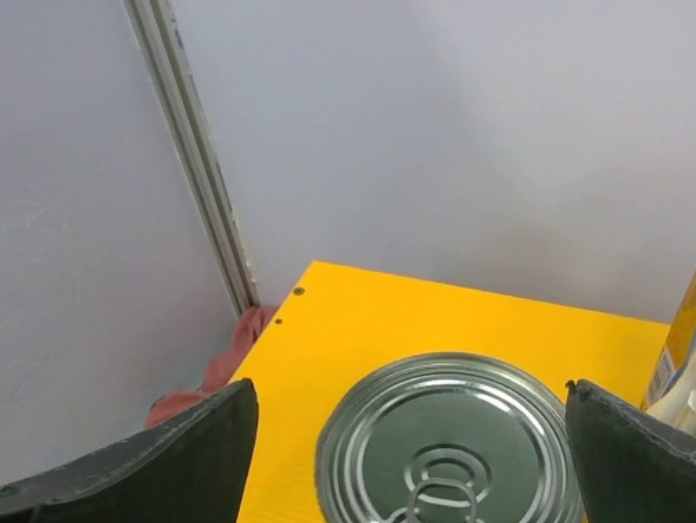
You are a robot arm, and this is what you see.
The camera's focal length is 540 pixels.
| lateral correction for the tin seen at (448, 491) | right |
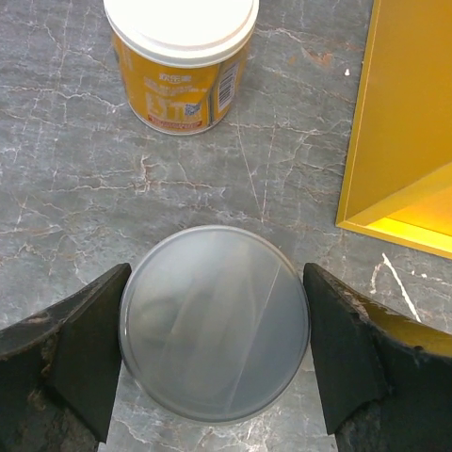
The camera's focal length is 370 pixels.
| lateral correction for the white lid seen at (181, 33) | left |
